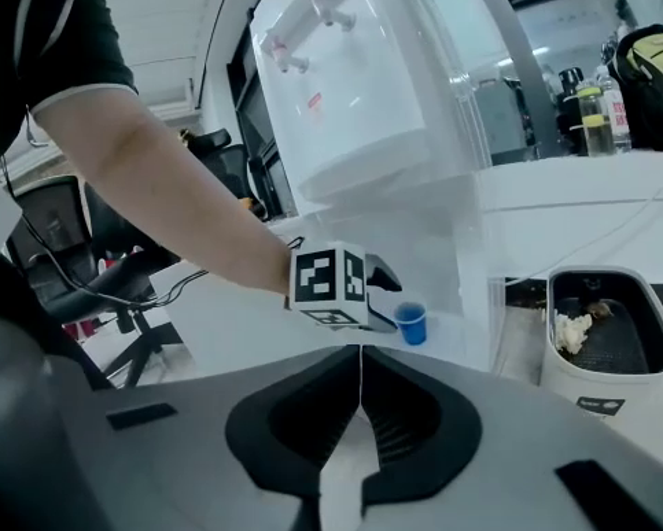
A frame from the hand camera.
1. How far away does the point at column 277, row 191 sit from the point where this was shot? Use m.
about 2.318 m
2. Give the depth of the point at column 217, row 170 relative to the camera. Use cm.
about 138.2 cm
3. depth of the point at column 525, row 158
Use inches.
about 17.2 in
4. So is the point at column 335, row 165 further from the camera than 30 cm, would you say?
no
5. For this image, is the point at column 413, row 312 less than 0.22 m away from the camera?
no
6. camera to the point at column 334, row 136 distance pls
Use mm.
about 268 mm
